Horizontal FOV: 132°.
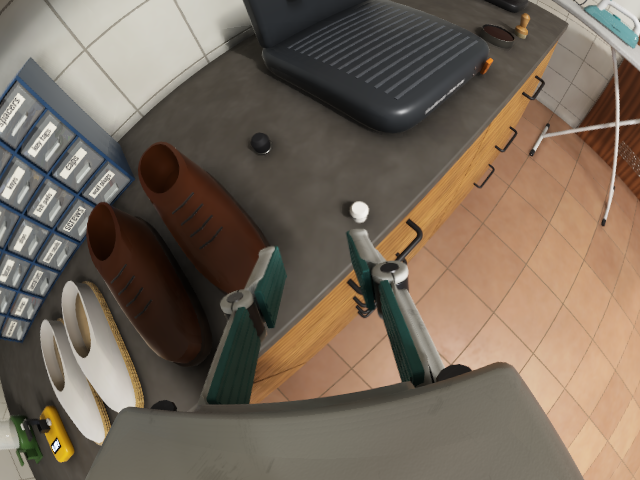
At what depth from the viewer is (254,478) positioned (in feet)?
0.11

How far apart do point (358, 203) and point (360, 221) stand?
25mm

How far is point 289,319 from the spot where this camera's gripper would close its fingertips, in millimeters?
157

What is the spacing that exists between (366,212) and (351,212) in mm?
17

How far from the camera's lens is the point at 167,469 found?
3.5 centimetres

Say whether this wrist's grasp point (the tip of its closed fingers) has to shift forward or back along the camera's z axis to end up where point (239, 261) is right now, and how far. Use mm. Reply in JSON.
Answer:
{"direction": "forward", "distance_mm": 112}

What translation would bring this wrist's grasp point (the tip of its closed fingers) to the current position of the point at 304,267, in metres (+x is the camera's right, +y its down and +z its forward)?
(-0.015, 0.016, 0.153)

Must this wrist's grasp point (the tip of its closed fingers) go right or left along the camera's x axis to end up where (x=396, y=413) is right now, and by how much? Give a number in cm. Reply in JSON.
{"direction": "right", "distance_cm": 1.6}

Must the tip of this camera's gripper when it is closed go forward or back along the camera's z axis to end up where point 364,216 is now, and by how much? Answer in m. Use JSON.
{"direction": "forward", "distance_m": 0.144}

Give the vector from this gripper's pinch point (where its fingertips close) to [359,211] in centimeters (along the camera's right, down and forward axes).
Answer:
(4.8, -4.9, 14.2)

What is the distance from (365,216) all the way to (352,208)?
1.8 centimetres

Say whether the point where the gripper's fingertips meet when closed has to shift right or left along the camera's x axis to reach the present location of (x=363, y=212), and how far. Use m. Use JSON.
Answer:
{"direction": "right", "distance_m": 0.052}

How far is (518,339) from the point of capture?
0.97 meters

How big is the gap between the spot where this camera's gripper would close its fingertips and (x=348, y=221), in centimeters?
17.3

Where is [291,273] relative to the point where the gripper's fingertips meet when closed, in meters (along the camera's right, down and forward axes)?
(-0.031, 0.023, 0.153)

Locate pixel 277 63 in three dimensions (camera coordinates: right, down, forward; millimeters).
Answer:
(-73, -304, 409)

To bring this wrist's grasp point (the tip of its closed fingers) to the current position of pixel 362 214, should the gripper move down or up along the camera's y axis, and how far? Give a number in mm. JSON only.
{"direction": "up", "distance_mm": 46}

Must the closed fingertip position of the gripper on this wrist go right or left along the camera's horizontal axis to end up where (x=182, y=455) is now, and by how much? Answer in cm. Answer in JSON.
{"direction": "left", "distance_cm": 2.4}

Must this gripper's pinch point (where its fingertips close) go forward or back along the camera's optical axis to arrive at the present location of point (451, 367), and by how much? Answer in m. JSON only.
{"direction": "back", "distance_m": 0.119}

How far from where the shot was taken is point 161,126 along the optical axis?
472 millimetres
